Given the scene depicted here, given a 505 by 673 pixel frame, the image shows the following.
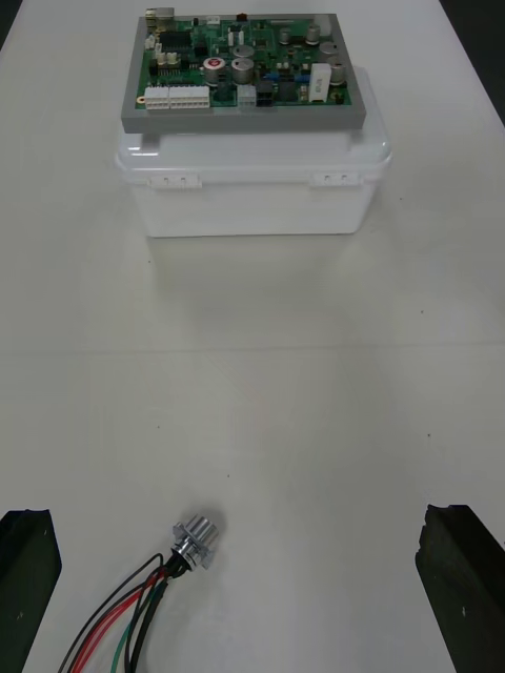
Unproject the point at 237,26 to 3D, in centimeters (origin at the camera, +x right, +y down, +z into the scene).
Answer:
(-1.1, -29.1, 38.5)

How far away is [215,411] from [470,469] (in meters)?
0.220

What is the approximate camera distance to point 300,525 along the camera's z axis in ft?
1.047

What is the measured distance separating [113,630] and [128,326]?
24.6 cm

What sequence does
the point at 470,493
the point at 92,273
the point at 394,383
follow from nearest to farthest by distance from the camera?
the point at 470,493 < the point at 394,383 < the point at 92,273

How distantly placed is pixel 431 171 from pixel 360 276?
200mm

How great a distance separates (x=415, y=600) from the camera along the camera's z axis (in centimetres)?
29.5

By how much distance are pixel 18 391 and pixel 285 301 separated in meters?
0.264

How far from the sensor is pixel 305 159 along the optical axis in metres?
0.356

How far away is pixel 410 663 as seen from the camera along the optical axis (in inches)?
10.94

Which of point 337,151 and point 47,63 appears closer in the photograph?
point 337,151

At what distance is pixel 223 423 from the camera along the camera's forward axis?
0.358m

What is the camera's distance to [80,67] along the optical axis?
0.621 metres

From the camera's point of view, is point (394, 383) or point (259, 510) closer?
point (259, 510)

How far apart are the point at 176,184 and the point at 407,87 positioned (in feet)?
1.473

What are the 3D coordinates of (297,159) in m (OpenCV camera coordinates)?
(0.042, -0.152, 0.356)

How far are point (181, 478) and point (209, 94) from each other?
31.5 cm

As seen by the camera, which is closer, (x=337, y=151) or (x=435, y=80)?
(x=337, y=151)

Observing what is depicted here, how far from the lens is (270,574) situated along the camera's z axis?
303 mm

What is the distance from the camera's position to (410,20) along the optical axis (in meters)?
0.705

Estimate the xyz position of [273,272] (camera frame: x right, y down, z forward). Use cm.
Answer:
(2.5, -6.6, 43.7)

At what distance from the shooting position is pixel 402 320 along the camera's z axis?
41.1 centimetres

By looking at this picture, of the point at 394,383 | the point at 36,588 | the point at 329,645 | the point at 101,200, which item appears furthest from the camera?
the point at 101,200
